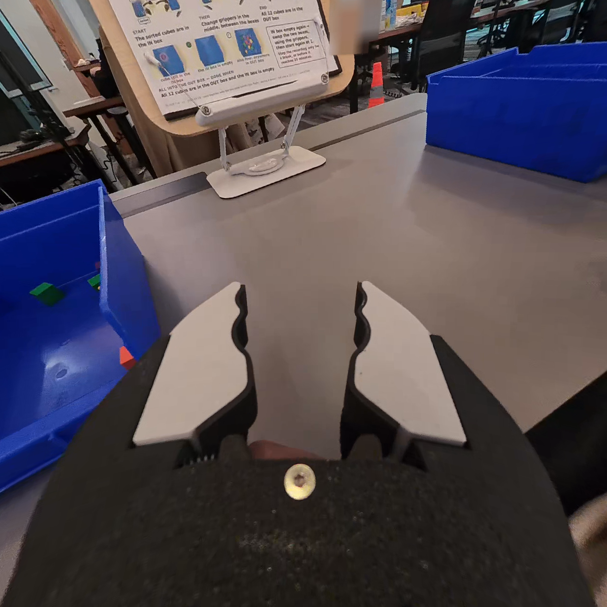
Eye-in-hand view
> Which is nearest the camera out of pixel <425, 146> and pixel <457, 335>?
pixel <457, 335>
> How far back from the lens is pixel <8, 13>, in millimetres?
2975 mm
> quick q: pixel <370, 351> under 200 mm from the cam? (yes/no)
yes
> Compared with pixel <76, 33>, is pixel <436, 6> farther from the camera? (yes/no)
no
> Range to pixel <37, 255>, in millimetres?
325 mm
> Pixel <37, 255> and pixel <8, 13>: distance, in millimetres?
5237 mm
